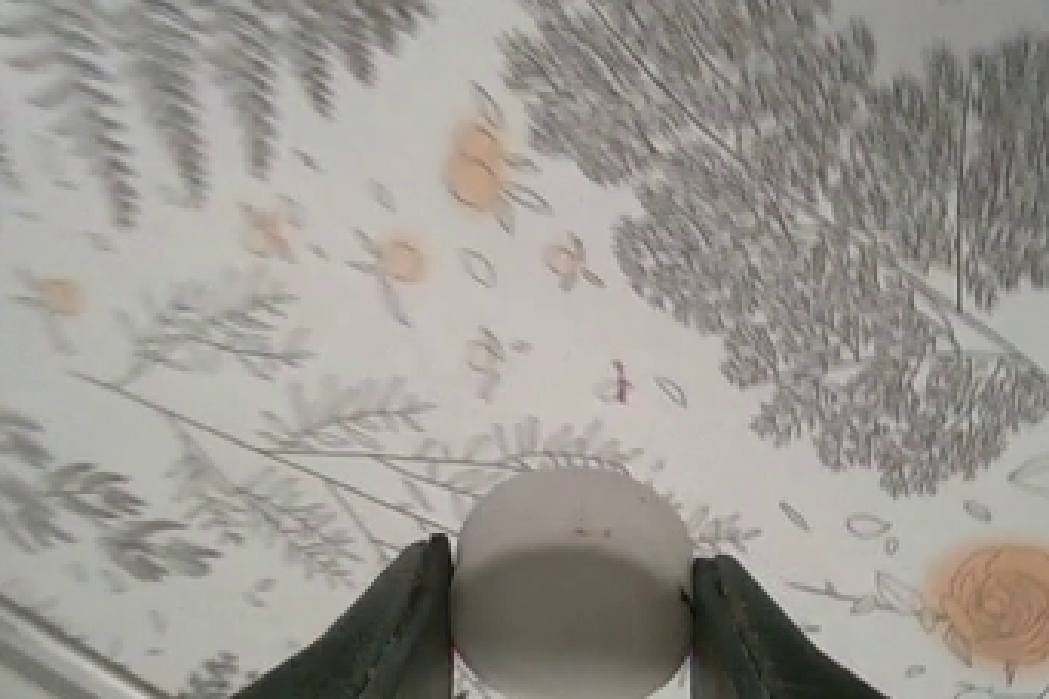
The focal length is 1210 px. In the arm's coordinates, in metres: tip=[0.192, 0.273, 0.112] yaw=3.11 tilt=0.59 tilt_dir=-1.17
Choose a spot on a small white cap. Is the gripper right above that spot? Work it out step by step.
Small white cap: pixel (572, 587)
Spot straight below the gripper: (574, 573)
Offset right in the image: about 0.002 m
Offset up in the image: about 0.003 m
Image right, in the arm's axes = (cos(yaw), sin(yaw)) = (cos(3.11), sin(3.11)) = (-1.000, 0.032)
Image up, in the arm's axes = (-sin(yaw), cos(yaw)) = (-0.032, -1.000)
Move = offset right * image right + offset up * image up = 0.002 * (-1.000, 0.032) + 0.003 * (-0.032, -1.000) = (-0.002, -0.003) m
Target = tip + move = (0.192, 0.273) + (-0.002, -0.003) = (0.190, 0.270) m
Distance to move = sqrt((-0.002)^2 + (-0.003)^2) = 0.004 m
Lined up (within 0.02 m)? 0.004 < 0.02, so yes
